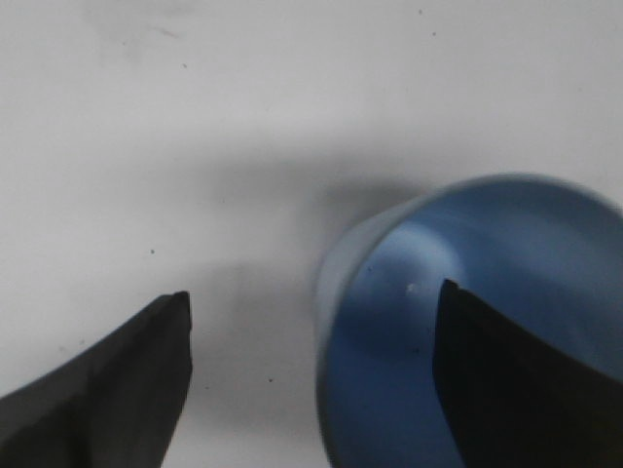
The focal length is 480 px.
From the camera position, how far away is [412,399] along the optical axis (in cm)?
16.0

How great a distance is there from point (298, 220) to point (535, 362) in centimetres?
10.0

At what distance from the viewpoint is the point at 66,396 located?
6.8 cm

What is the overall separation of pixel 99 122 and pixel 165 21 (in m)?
0.041

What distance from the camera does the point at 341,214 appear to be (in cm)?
17.1

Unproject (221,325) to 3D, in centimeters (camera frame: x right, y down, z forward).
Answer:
(-3.2, 3.9, 16.6)

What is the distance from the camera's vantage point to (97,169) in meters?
0.162

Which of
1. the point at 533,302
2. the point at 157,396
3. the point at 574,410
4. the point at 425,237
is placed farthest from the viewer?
the point at 425,237

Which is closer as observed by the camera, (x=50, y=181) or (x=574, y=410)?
(x=574, y=410)

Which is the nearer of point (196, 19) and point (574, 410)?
point (574, 410)

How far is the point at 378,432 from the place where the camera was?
5.74 inches

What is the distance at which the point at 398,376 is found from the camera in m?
0.168

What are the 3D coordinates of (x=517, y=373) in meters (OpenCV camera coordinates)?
(0.036, 0.028, 0.084)

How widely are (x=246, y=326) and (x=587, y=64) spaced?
160mm

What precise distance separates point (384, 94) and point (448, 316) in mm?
91

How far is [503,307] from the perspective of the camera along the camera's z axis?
6.31 inches

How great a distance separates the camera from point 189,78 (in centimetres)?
16.5

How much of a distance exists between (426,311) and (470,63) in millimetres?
92

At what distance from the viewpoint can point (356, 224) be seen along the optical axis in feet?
0.564

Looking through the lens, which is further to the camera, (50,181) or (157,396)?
(50,181)

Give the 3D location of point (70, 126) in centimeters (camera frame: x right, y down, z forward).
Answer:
(-8.1, -2.9, 16.1)

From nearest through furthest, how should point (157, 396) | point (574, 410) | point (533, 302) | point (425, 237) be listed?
point (574, 410) < point (157, 396) < point (533, 302) < point (425, 237)

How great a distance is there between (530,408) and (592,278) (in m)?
0.075
